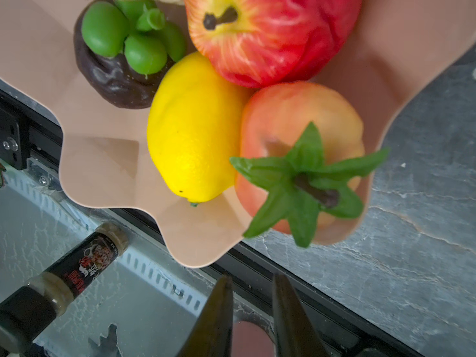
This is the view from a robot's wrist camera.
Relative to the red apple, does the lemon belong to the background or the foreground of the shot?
the background

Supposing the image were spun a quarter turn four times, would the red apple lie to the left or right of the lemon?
right

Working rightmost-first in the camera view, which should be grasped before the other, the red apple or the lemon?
the red apple

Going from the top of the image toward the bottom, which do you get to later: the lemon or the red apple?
the lemon

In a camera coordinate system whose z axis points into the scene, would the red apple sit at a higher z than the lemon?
no

